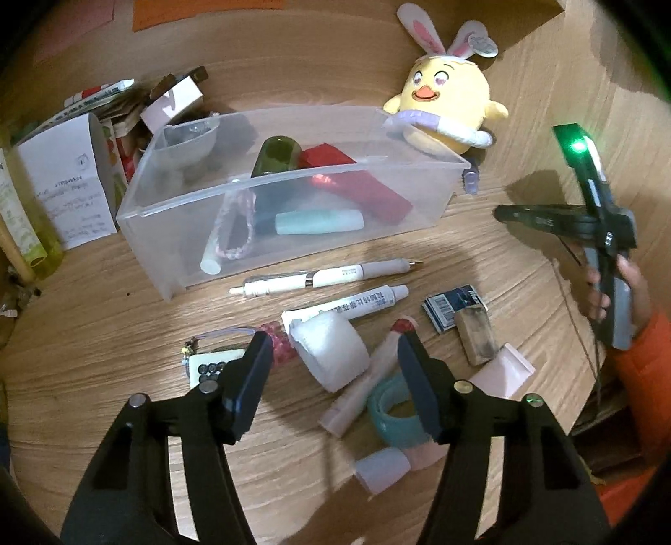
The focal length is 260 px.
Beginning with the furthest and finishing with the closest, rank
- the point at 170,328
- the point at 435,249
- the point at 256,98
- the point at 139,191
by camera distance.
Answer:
1. the point at 256,98
2. the point at 435,249
3. the point at 170,328
4. the point at 139,191

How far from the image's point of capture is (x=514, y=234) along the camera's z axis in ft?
0.85

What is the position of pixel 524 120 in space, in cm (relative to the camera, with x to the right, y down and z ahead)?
(29.5, -23.7, 26.9)

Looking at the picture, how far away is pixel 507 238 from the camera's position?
0.818 feet

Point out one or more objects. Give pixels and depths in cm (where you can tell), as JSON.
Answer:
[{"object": "red box", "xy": [357, 188], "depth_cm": 16.2}, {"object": "green bottle", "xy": [275, 157], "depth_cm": 21.1}, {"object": "white pen", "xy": [318, 278], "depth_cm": 17.4}, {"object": "small dark blue packet", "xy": [451, 308], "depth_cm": 17.0}, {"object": "orange sleeve", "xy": [641, 377]}, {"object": "mint tube", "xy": [318, 221], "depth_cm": 17.3}]

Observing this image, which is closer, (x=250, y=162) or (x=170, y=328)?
(x=170, y=328)

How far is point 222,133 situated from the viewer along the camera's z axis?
22.3 centimetres

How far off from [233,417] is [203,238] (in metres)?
0.11

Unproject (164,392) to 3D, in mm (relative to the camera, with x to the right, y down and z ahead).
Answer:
(-102, 72, 116)

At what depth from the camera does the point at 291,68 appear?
0.930 ft

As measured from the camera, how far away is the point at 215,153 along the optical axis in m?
0.24

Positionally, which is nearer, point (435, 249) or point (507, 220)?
point (435, 249)

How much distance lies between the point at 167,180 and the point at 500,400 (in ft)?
0.92

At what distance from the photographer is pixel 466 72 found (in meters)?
0.25

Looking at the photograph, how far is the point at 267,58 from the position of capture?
0.26m

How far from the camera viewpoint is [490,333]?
14.9cm

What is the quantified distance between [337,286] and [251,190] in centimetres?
9.0

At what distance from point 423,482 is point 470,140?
0.37 m
